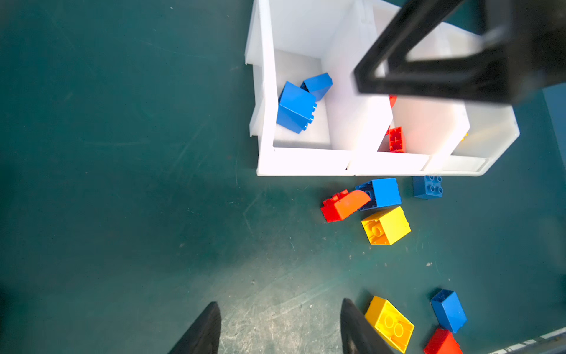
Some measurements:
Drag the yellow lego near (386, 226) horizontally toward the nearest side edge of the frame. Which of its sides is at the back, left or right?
left
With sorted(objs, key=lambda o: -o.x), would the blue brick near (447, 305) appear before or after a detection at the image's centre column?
before
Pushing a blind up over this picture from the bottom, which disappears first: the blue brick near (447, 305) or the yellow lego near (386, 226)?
the blue brick
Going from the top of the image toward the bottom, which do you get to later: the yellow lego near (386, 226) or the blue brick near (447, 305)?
the blue brick
